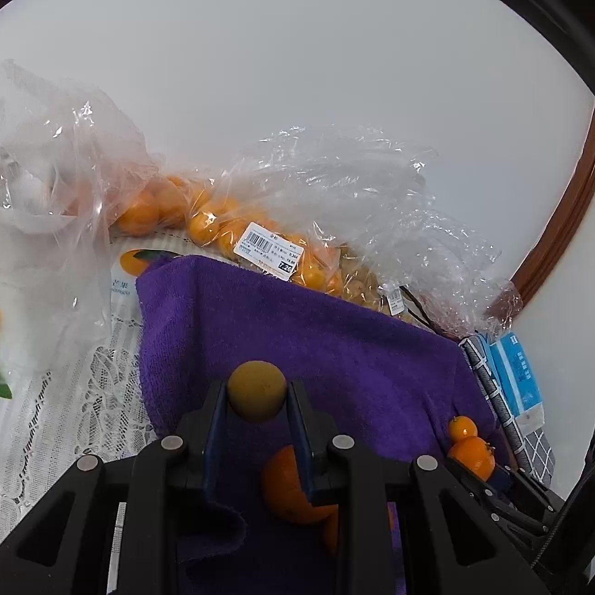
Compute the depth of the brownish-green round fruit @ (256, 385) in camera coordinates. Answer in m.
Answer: About 0.112m from the camera.
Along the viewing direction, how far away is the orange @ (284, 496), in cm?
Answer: About 10.2cm.
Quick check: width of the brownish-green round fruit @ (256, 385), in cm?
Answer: About 2.4cm across.
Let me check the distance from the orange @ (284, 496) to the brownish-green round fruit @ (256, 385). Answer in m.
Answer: Close to 0.052m.
